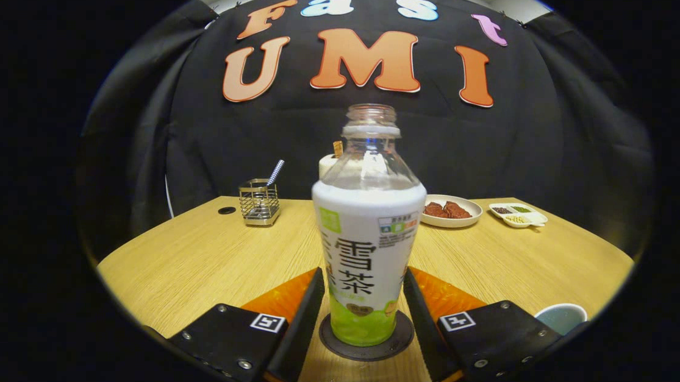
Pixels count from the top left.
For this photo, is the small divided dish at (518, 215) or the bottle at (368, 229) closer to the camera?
The bottle, by the look of it.
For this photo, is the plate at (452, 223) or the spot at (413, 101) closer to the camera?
The plate at (452, 223), by the look of it.
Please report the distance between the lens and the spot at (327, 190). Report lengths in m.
It's 0.088 meters away.
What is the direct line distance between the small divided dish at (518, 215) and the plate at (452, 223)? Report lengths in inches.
Estimated: 8.6 inches.
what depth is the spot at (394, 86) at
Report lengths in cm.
Approximately 49.2 centimeters.
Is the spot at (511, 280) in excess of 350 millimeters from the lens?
No
